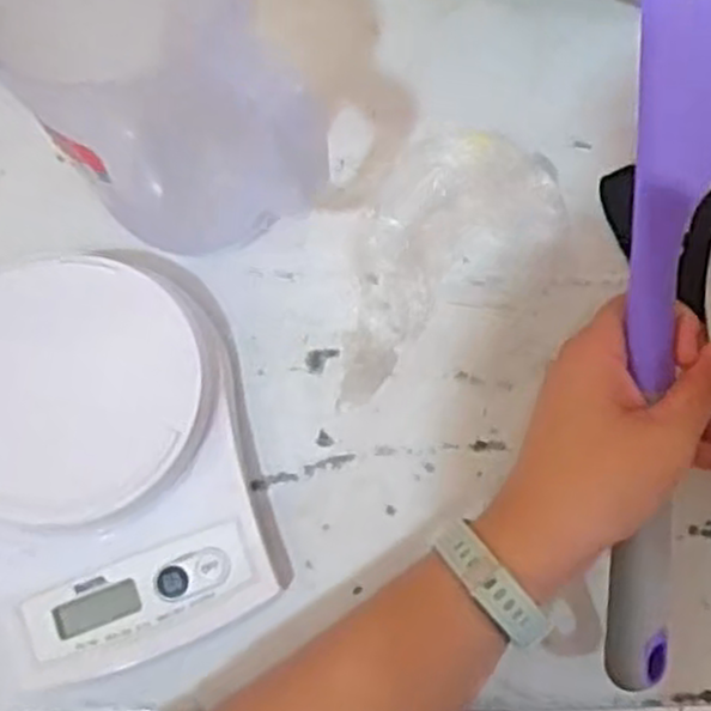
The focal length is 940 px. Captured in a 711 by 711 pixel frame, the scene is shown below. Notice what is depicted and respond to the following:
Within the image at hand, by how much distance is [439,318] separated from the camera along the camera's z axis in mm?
479

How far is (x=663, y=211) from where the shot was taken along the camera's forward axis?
1.174 ft

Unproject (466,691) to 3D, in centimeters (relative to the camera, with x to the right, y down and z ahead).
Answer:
(4.1, 12.5, 34.2)

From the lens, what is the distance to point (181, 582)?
43.1 cm

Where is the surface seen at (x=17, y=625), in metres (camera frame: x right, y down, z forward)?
(-0.154, 0.124, 0.434)

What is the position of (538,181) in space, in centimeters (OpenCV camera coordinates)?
(9.6, -9.1, 48.9)

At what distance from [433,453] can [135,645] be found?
165mm

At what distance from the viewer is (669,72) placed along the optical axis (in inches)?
13.55

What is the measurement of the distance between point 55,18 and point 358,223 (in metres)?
0.175

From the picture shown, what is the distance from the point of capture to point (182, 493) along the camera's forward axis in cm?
43.2

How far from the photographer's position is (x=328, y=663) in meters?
0.332

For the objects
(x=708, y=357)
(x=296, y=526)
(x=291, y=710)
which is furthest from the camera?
(x=296, y=526)

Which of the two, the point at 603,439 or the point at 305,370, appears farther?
the point at 305,370

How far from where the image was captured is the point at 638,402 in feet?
1.148

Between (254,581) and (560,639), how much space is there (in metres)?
0.145

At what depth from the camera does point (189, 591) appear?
430 mm

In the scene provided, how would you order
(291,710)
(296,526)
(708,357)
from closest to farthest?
(291,710), (708,357), (296,526)

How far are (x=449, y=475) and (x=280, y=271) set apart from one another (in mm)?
138

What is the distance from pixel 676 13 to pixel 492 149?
0.165 m

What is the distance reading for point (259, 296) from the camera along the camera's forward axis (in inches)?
19.24

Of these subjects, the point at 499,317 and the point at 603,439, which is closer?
the point at 603,439

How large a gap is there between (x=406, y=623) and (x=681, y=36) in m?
0.239
